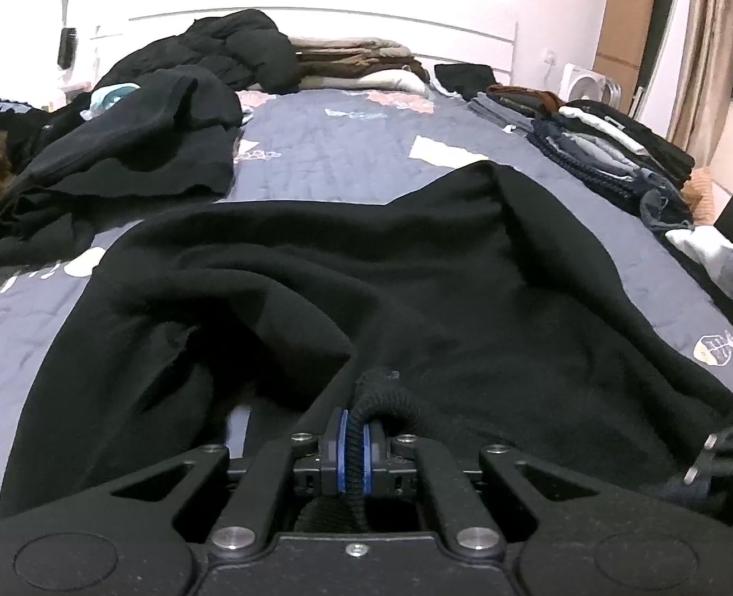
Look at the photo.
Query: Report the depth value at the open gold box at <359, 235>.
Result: No open gold box in view, so I can't say.
